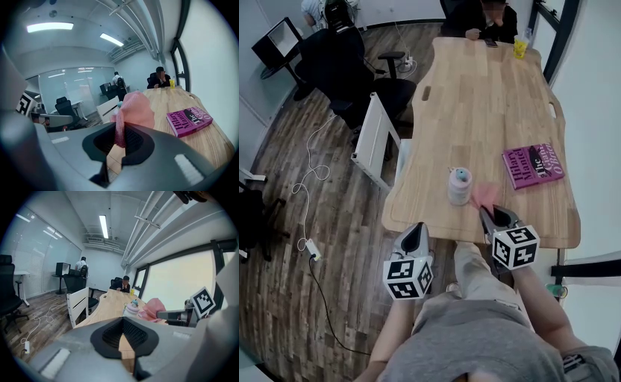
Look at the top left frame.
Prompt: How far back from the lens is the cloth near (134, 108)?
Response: 10.4 centimeters

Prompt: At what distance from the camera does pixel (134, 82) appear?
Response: 372.9 centimeters

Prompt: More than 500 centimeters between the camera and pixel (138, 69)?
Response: no

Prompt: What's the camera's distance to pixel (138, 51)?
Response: 292.4 centimeters

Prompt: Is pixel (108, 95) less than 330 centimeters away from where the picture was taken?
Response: yes

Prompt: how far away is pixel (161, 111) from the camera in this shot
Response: 36.2 centimeters

